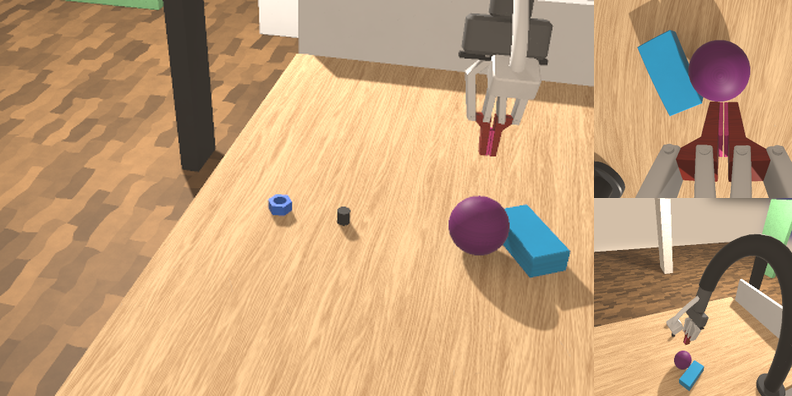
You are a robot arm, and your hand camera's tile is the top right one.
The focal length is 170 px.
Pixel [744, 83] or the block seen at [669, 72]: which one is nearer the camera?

pixel [744, 83]

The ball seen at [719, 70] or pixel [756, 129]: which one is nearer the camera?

the ball seen at [719, 70]

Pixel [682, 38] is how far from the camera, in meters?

roughly 0.207 m

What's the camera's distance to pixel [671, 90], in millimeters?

roughly 199 mm

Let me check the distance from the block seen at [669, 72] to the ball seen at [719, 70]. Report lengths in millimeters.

roughly 67 mm

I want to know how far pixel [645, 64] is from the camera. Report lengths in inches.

roughly 7.6 in

